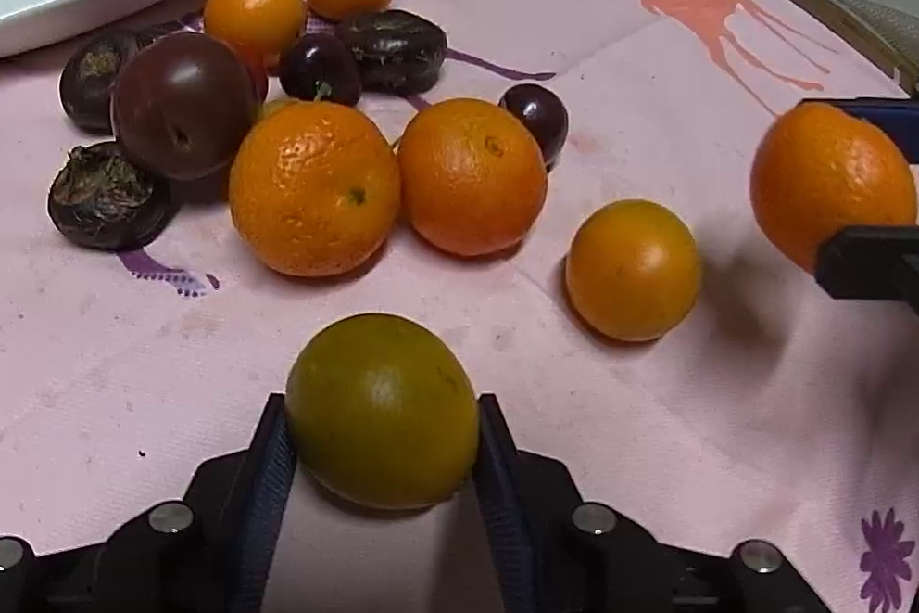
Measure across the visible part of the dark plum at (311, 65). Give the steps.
True span ≈ 2.6 cm
Opposite edges: (280, 62), (359, 71)
Span in the image = √((359 - 280)² + (71 - 62)²) = 80 px
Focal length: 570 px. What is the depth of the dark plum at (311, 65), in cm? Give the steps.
Depth = focal length × true span / span in the image = 570 × 2.6 / 80 = 18.5 cm
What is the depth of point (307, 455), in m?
0.102
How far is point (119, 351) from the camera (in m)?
0.132
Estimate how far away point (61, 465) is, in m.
0.113
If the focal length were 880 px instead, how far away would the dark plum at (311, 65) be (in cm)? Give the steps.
Depth = focal length × true span / span in the image = 880 × 2.6 / 80 = 28.6 cm
